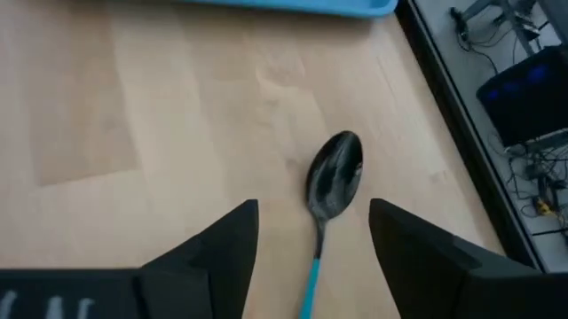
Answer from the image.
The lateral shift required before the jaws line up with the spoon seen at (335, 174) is 2.2 cm right.
